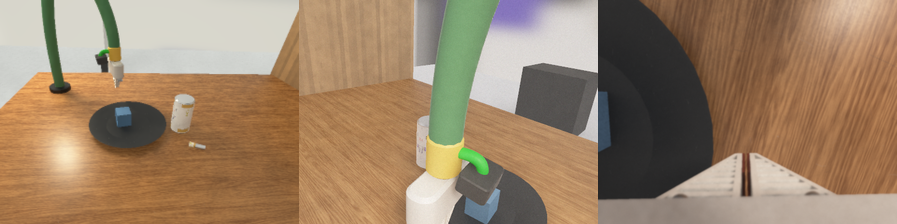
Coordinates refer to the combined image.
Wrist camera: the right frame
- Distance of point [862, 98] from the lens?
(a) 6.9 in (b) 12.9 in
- a
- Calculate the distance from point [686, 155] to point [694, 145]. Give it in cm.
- 1.3 cm
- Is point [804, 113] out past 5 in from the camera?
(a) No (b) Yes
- b
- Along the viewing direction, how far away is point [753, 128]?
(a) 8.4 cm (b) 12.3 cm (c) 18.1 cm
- c
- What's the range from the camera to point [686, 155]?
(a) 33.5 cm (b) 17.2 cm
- b
